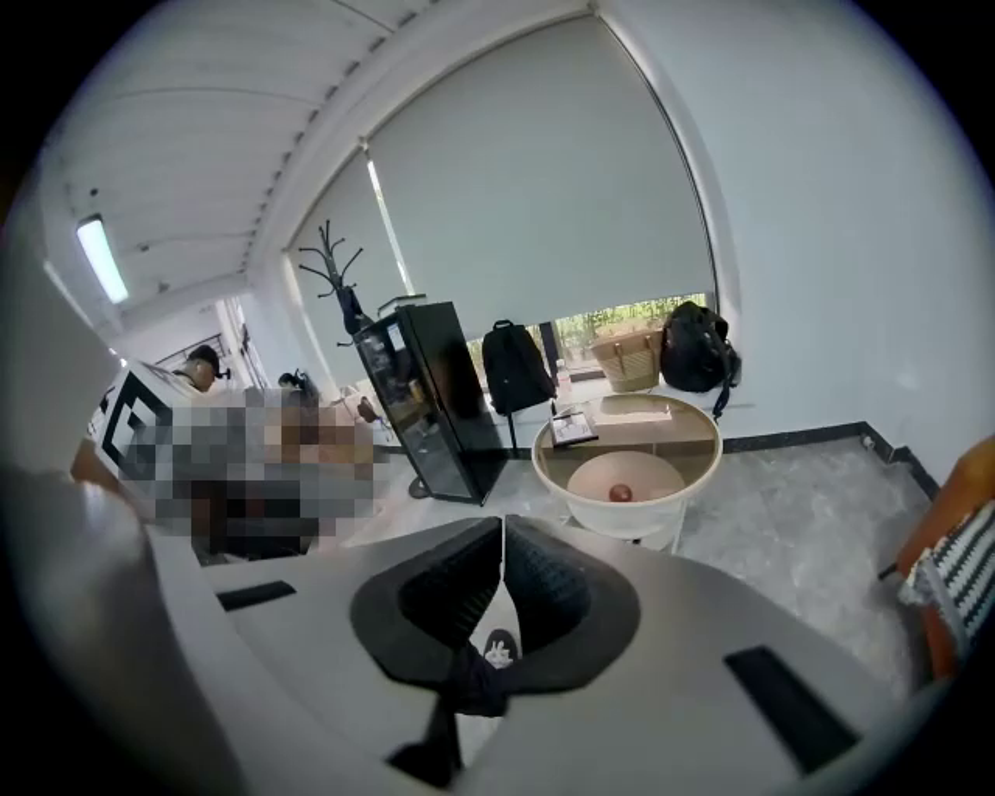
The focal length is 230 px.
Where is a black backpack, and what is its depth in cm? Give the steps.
Position in the image: (520, 383)
Opposite edges: (498, 323), (527, 406)
Size in the image = sqrt((527 - 498)**2 + (406 - 323)**2) = 88 px
Actual size ~ 53.0 cm
Depth = focal length * actual size / size in the image = 230 * 53.0 / 88 = 138.5 cm
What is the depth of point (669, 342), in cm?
94.4
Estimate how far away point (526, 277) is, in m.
1.287
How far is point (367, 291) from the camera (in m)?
1.778
